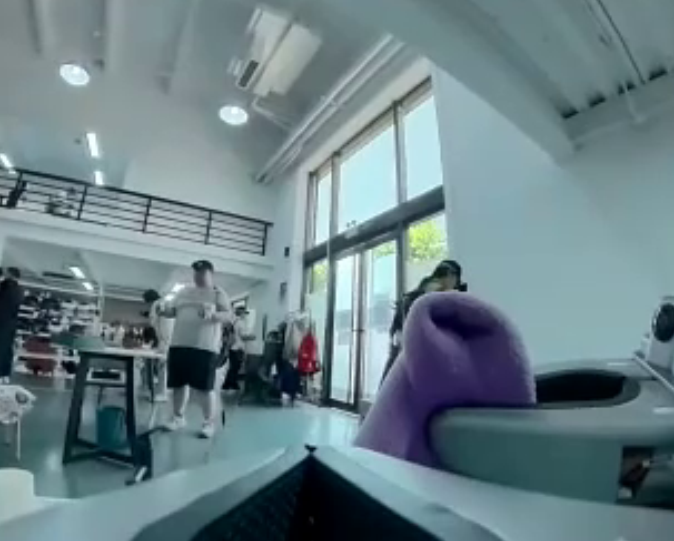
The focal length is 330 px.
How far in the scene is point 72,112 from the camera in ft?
16.18

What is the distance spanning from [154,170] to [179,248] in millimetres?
1650

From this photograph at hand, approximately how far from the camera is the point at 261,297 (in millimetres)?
6450

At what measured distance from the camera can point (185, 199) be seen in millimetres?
6193

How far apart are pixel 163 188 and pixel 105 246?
158.4 centimetres

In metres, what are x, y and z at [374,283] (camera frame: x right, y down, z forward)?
(0.544, 0.189, 4.796)

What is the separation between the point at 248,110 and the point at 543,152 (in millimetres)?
5495

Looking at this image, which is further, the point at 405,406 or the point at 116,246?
the point at 116,246

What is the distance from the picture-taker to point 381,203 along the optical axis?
194.78 inches

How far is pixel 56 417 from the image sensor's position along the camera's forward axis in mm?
2406

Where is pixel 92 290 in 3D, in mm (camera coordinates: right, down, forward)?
(-4637, 355, 5441)

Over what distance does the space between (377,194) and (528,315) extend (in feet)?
10.19

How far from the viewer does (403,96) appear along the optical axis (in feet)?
16.01

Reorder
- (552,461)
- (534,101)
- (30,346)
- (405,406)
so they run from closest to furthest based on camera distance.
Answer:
1. (552,461)
2. (405,406)
3. (534,101)
4. (30,346)

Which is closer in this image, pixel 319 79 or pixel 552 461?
pixel 552 461

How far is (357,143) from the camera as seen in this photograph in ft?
18.81

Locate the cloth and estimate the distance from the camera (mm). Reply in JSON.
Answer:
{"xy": [454, 372], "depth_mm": 136}

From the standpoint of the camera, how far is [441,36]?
1505 mm
